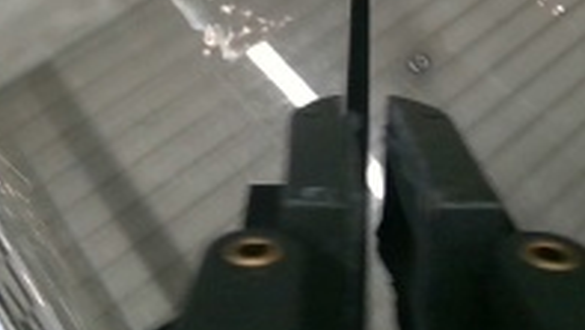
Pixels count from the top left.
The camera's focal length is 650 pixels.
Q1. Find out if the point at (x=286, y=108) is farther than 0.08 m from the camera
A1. yes

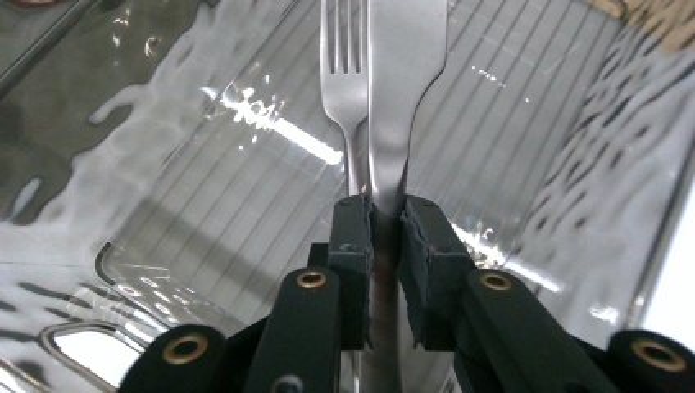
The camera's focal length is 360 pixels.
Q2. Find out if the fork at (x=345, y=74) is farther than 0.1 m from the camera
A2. yes

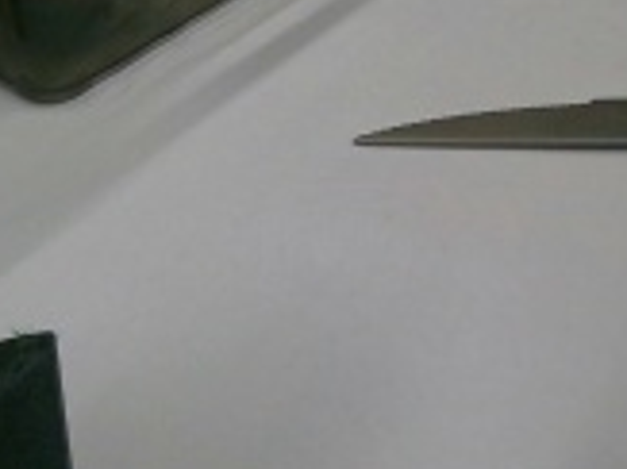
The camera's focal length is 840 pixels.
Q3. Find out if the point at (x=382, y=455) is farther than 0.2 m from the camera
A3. no

